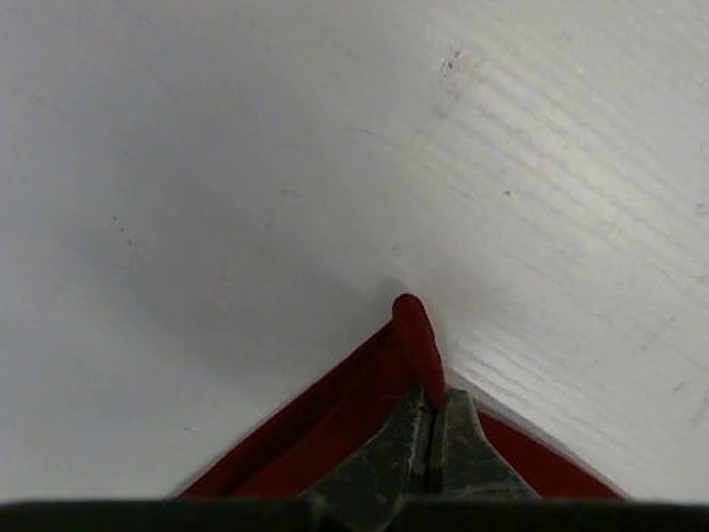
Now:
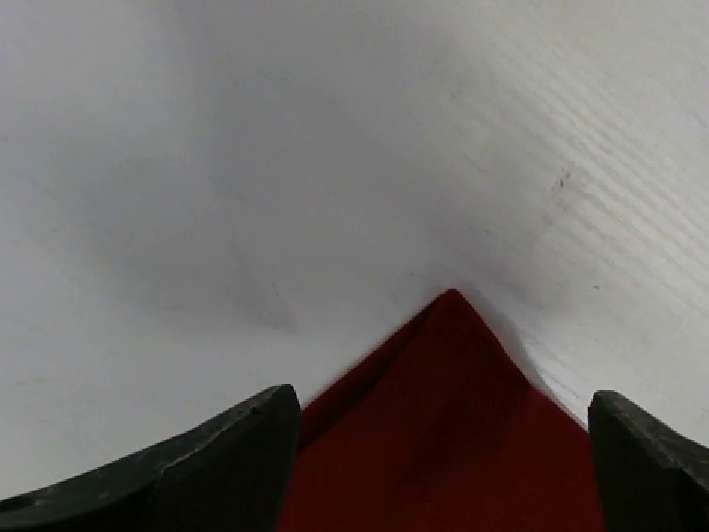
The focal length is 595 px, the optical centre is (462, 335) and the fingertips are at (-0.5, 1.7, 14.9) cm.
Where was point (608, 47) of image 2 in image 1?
out of view
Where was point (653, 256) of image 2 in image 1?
[570, 150]
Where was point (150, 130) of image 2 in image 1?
out of view
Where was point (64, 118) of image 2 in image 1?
out of view
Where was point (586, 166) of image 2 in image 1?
[477, 40]
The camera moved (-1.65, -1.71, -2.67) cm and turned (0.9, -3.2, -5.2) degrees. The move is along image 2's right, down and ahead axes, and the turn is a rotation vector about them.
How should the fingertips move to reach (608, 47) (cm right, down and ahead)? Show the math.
Match in image 1: out of view, so can't triangulate
Depth ≈ 14.5 cm
Right of the camera = (x - centre x) * depth / focal length = (608 - 462) * 14.5 / 595 = 3.6 cm
Down from the camera = (y - centre y) * depth / focal length = (47 - 335) * 14.5 / 595 = -7.0 cm
Offset = (right, down, depth) - fingertips = (3.6, -7.0, 14.5) - (-0.5, 1.7, 14.9) = (4.1, -8.7, -0.4) cm
Between the fingers? no
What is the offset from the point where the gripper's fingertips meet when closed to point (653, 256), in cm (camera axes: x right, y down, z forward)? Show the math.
Match in image 1: (570, 150)
Lens distortion: small
Without the rotation = (570, 150) rotated by (-0.9, 3.2, 5.2) degrees = (620, 170)
Shift in y = 170 - 256 = -86 px
Pixels from centre = 170 - 335 = -165 px
Depth = (focal length * move down - pixels from centre * move ahead) / shift = (595 * (-1.71) - (-165) * (-2.67)) / (-86) = (-1017.45 - 440.55) / (-86) = -1458 / (-86) = 17.0 cm
Right of the camera = (x - centre x) * depth / focal length = (653 - 462) * 17.0 / 595 = 5.5 cm
Down from the camera = (y - centre y) * depth / focal length = (256 - 335) * 17.0 / 595 = -2.3 cm
Offset = (right, down, depth) - fingertips = (5.5, -2.3, 17.0) - (-0.5, 1.7, 14.9) = (6.0, -4.0, 2.1) cm
Between the fingers? no
